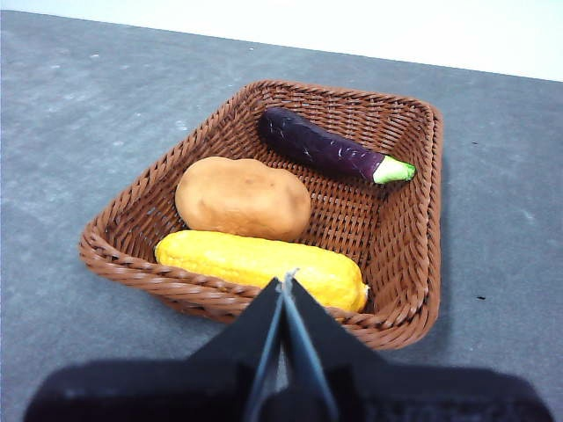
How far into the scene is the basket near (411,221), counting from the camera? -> 249 mm
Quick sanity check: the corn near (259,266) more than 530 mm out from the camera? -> No
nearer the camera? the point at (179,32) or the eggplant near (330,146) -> The eggplant near (330,146)
